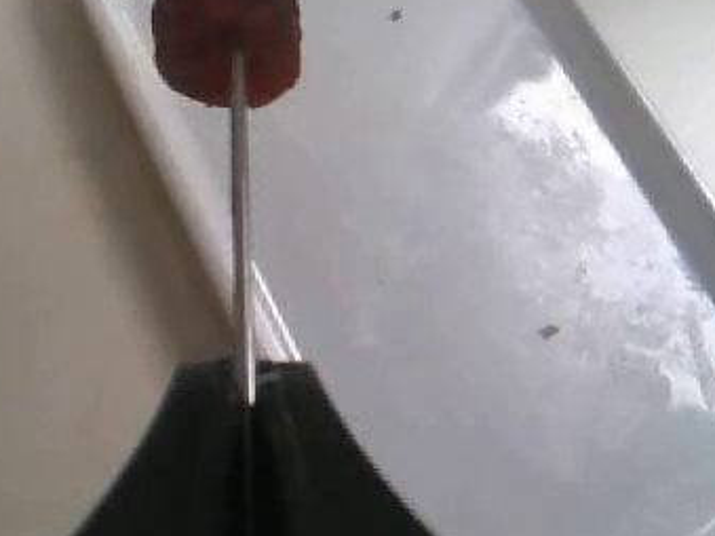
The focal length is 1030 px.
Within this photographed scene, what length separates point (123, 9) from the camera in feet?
1.012

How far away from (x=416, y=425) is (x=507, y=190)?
0.093 metres

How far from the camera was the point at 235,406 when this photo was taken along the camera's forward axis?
0.341ft

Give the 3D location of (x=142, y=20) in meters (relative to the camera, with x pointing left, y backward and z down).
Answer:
(0.066, -0.311, -0.077)

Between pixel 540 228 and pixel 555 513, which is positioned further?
pixel 540 228

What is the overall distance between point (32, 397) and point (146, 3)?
131 millimetres

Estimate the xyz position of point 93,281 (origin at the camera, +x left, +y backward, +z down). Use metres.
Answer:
(0.070, -0.274, 0.004)

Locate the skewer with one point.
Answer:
(239, 212)

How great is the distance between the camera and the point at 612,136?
1.263 feet

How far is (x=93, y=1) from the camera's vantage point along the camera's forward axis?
299 millimetres

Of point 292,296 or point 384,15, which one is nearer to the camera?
point 292,296

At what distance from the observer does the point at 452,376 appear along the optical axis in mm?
313

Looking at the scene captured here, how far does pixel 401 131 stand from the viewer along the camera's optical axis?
0.342m

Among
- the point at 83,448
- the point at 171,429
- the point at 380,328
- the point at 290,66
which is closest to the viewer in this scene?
the point at 171,429

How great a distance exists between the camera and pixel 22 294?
263mm

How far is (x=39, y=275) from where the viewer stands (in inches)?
10.53

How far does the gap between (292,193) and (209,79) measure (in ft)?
0.602

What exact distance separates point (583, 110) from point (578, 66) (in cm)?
1.8
